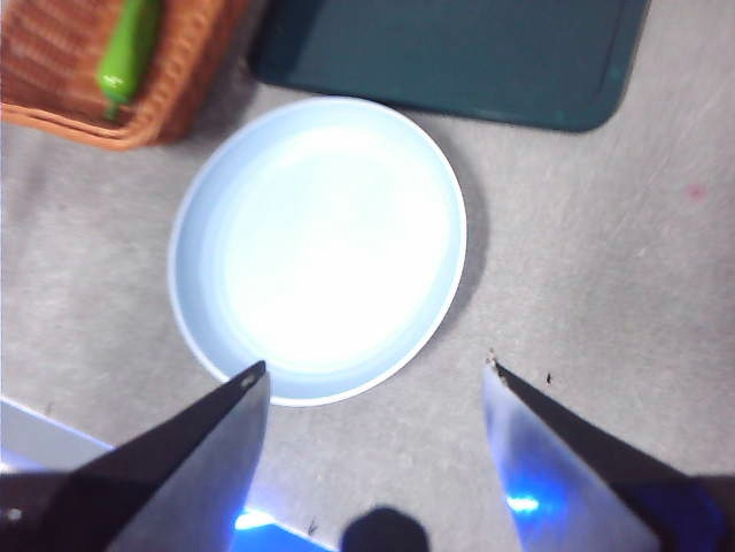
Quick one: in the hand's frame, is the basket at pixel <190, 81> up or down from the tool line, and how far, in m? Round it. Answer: up: 0.07 m
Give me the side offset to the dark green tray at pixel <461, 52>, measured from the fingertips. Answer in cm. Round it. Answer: right: 6 cm
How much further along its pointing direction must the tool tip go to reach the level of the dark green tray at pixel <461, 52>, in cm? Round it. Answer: 28 cm
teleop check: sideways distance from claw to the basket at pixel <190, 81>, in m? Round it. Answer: left: 0.13 m
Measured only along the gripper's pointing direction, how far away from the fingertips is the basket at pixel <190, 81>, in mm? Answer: 283 mm
